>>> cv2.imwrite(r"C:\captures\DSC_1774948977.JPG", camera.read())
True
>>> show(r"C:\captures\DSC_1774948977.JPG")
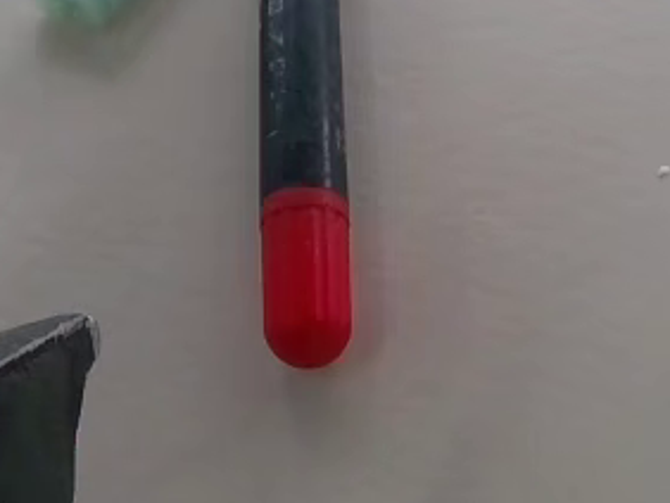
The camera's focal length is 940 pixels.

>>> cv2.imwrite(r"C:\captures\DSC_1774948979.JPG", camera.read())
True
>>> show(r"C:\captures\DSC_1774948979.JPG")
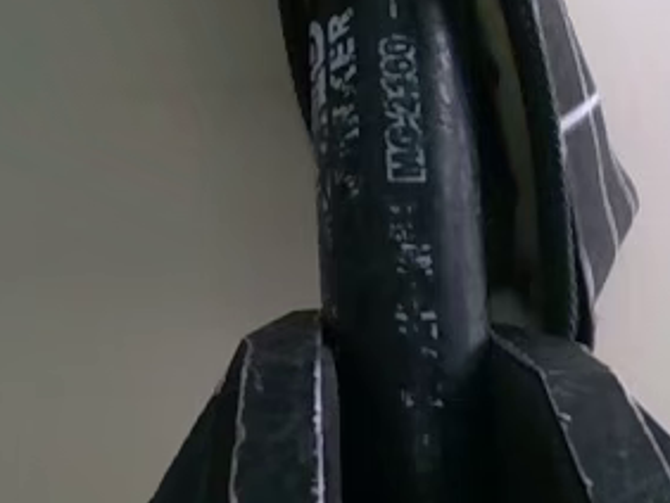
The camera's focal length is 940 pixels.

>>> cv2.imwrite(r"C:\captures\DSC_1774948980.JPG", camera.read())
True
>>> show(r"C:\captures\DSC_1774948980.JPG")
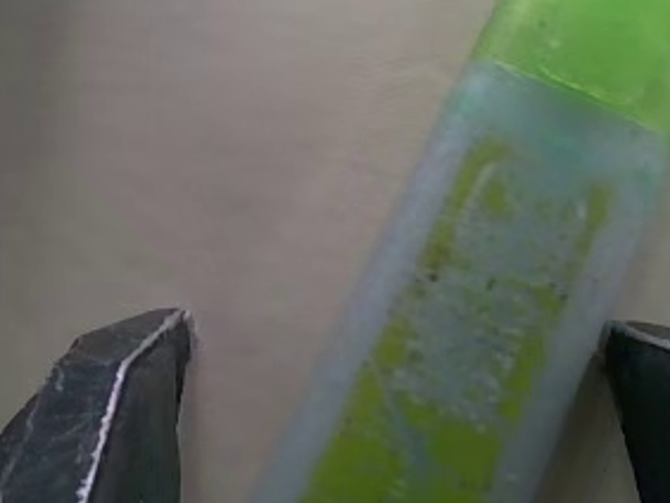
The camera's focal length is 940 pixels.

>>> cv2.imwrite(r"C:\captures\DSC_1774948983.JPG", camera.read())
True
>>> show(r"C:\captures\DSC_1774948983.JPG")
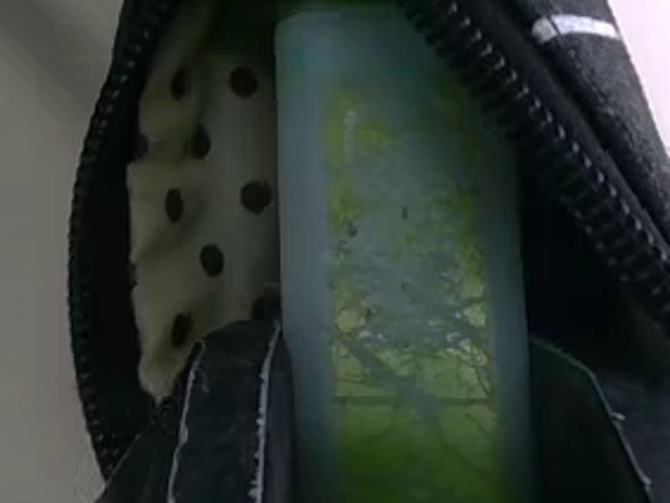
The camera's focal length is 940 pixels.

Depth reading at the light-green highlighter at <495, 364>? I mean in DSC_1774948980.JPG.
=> About 0.093 m.
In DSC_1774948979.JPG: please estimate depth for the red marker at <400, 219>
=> It's about 0.094 m away.
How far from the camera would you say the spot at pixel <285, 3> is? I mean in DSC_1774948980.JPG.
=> It's 0.122 m away.
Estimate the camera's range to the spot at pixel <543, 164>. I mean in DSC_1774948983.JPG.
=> 0.077 m or so.
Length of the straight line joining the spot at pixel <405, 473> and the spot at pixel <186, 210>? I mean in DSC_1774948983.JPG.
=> I get 0.036 m.
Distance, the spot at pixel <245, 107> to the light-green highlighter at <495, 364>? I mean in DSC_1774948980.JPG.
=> 0.046 m
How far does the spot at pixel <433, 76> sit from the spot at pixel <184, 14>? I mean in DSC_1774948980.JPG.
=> I'd say 0.033 m.
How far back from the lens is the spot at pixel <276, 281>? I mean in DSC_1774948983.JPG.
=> Looks like 0.094 m.
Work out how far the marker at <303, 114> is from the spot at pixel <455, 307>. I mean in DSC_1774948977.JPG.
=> About 0.050 m.
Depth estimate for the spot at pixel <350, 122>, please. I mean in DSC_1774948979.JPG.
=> About 0.100 m from the camera.
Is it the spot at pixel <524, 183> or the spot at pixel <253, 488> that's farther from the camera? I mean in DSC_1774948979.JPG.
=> That's the spot at pixel <524, 183>.
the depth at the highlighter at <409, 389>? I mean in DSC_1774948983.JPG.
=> I'd estimate 0.085 m.
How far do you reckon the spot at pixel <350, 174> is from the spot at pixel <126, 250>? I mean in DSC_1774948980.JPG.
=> ~0.028 m
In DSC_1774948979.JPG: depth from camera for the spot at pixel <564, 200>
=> 0.107 m from the camera.
